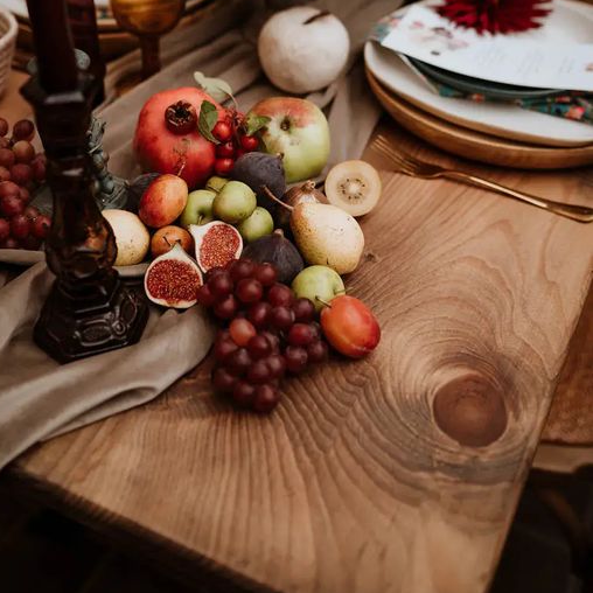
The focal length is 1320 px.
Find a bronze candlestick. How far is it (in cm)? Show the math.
Location: (78, 238)
Endpoints: (60, 93), (95, 353)
Span in pixels = √((95 − 60)² + (353 − 93)²) = 262 px
True span ≈ 19.4 cm
Distance from the camera = focal length × true span ÷ span in pixels = 1320 × 19.4 ÷ 262 = 97.7 cm
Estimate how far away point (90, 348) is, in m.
1.008
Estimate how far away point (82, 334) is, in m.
1.006
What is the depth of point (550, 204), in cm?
118.0
